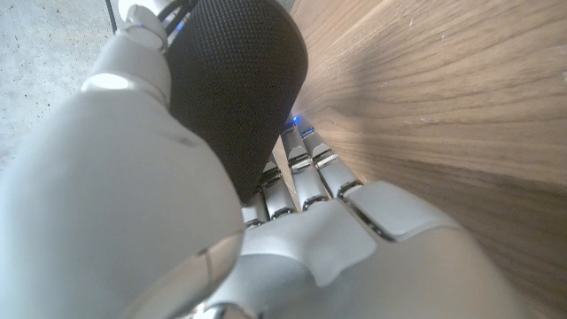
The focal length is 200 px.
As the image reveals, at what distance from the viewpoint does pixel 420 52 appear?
145 mm

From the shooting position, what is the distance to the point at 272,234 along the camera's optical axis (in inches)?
2.58

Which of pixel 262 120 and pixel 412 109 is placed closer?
pixel 262 120

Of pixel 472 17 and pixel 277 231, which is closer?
pixel 277 231

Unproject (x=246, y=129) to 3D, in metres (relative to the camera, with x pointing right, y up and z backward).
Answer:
(-0.016, 0.015, -0.096)

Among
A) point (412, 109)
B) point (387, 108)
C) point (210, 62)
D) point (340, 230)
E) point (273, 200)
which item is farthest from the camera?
point (387, 108)

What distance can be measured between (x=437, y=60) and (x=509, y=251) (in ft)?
0.38

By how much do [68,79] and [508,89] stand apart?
101.7 centimetres

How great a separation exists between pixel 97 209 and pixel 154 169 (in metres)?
0.01

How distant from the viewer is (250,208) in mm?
106

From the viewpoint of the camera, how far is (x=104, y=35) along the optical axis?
67.5 cm

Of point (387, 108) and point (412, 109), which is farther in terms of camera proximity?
point (387, 108)

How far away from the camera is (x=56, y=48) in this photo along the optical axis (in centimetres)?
65.2

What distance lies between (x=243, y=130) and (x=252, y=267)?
0.06 metres

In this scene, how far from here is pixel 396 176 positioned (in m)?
0.19

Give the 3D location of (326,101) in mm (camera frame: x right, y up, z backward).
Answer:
(71, 86, -297)

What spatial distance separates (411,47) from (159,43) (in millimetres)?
170

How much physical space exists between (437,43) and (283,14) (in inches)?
4.48

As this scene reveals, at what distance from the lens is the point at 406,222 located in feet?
0.20

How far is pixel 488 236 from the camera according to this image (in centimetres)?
12.2

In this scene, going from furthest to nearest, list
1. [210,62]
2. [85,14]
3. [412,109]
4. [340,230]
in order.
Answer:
[85,14] > [412,109] > [210,62] > [340,230]

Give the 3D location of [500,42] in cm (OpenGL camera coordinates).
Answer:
(11.4, 5.8, -10.3)

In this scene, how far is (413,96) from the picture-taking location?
0.513 feet
